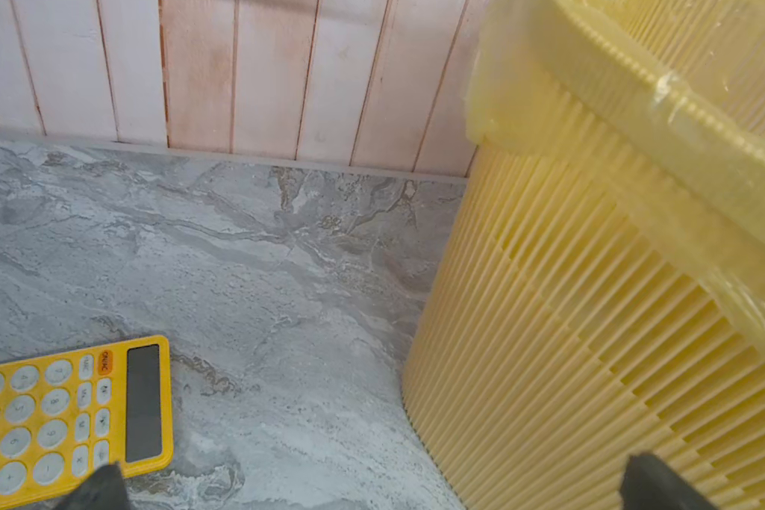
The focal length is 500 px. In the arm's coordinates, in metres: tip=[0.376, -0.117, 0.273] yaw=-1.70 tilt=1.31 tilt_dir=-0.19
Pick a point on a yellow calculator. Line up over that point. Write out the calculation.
Yellow calculator: pixel (36, 430)
Spot straight below the gripper: below the image
Gap right in the image ≈ -0.160 m
Gap up in the image ≈ 0.100 m
Image right, in the arm's axes = (cos(yaw), sin(yaw)) = (cos(-1.70), sin(-1.70)) = (-0.129, -0.992)
Image up, in the arm's axes = (-sin(yaw), cos(yaw)) = (0.992, -0.129)
Move = gap right × image right + gap up × image up = -0.160 × (-0.129, -0.992) + 0.100 × (0.992, -0.129) = (0.120, 0.146) m
Goal = tip + move = (0.376, -0.117) + (0.120, 0.146) = (0.496, 0.029) m
Length of the move = √(0.120² + 0.146²) = 0.189 m
Lined up before moving (within 0.02 m)? 0.189 ≥ 0.02, so no
